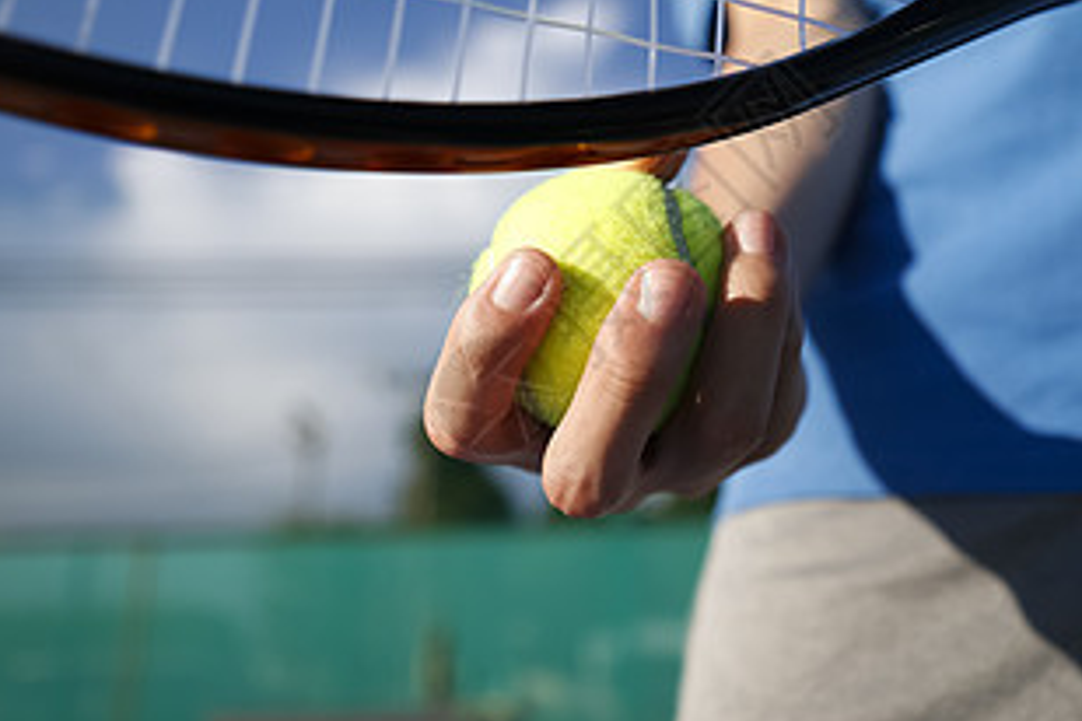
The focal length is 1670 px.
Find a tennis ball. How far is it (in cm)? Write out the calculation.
Location: (597, 260)
Edges: (519, 400), (653, 176)
Span in the image = sqrt((653 - 519)^2 + (400 - 176)^2) = 261 px
Actual span: about 6.6 cm
Depth = focal length * actual span / span in the image = 1670 * 6.6 / 261 = 42.2 cm
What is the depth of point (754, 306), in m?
0.41
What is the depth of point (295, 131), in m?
0.35
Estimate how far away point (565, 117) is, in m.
0.38
